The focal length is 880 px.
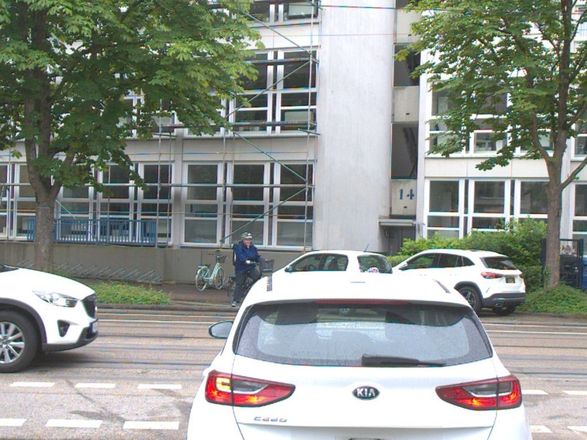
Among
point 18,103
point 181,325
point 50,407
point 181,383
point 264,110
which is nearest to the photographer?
point 50,407

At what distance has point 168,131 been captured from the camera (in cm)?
3178

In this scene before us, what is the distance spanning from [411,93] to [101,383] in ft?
93.7

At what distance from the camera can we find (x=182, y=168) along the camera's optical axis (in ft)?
104

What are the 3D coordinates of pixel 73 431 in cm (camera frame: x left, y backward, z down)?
(196, -777, 180)

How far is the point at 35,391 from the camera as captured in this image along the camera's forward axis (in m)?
9.41

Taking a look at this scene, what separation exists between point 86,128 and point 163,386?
43.6ft

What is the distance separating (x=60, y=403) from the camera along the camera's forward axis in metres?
8.89

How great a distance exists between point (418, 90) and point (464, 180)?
4245 mm

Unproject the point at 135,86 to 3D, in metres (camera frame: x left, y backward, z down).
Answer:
(4.85, -27.03, -3.91)

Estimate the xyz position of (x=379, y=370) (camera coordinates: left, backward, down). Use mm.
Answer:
(-394, -4026, 658)

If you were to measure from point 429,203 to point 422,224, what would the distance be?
33.2 inches

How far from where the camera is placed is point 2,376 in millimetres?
10160

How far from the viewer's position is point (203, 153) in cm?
3148

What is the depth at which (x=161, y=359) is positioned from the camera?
462 inches

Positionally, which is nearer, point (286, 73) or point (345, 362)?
point (345, 362)

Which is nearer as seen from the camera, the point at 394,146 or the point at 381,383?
the point at 381,383

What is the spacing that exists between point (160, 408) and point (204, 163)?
2314cm

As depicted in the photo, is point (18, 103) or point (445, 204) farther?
point (445, 204)

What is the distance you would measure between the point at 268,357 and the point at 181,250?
87.1ft

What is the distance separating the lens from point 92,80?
2260 centimetres

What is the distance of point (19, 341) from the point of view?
1053 centimetres

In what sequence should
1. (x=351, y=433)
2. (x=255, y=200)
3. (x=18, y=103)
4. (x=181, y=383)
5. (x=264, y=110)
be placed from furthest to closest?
1. (x=255, y=200)
2. (x=264, y=110)
3. (x=18, y=103)
4. (x=181, y=383)
5. (x=351, y=433)
